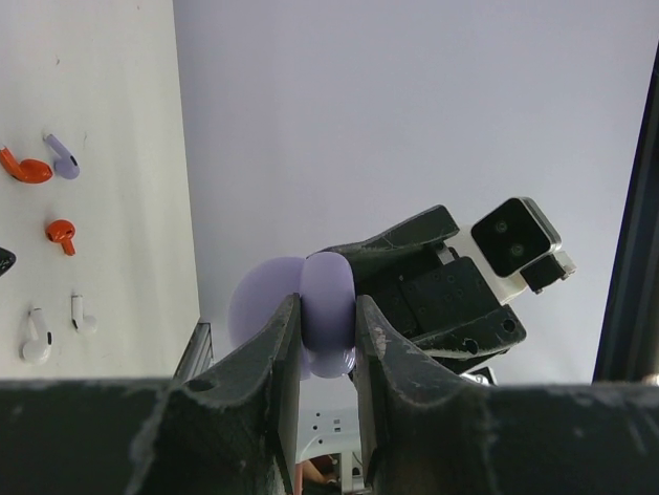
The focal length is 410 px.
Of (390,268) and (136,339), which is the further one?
(136,339)

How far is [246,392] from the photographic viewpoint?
67 mm

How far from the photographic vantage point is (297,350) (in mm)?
125

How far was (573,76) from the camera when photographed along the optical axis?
78.3cm

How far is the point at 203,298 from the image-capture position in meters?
0.815

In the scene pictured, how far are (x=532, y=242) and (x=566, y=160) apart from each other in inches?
27.49

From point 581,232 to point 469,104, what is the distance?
1.246 ft

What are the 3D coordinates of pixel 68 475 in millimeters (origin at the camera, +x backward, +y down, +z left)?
(-29, 16, 19)

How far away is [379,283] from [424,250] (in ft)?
0.115

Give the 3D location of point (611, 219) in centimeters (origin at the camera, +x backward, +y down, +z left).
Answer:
(-87.2, -6.0, -61.3)

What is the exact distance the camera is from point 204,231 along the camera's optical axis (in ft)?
2.563

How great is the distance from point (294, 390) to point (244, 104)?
694mm

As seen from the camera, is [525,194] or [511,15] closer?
[511,15]

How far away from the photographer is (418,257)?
0.252 metres

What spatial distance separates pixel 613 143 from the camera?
82.7 centimetres

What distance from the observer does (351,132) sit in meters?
0.765

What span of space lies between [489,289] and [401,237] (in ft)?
0.209

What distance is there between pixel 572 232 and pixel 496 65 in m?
0.389

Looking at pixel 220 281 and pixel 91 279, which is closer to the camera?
pixel 91 279

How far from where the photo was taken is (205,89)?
28.32 inches

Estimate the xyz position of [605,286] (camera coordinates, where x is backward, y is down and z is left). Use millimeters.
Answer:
(-911, 89, -625)

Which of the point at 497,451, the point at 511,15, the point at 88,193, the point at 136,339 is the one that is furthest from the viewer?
the point at 511,15

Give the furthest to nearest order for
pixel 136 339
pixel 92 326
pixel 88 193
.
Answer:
pixel 136 339 > pixel 88 193 > pixel 92 326
